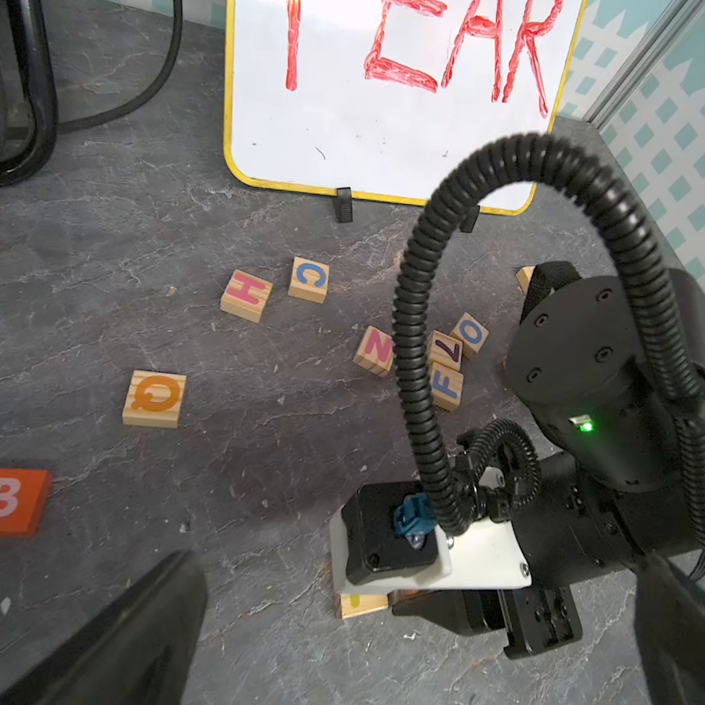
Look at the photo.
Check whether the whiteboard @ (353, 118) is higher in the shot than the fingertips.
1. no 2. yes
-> 2
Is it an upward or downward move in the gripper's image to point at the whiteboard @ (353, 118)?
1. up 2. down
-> 1
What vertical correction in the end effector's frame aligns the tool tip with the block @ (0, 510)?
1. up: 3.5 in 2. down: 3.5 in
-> 2
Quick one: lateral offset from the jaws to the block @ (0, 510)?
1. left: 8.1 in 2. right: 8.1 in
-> 1
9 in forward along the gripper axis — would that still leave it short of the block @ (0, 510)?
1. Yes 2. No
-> 2
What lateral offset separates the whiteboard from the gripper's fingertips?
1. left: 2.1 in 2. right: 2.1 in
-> 1
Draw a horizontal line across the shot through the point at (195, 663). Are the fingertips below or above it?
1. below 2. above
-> 2
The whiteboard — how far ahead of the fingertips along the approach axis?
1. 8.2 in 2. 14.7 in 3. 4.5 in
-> 2
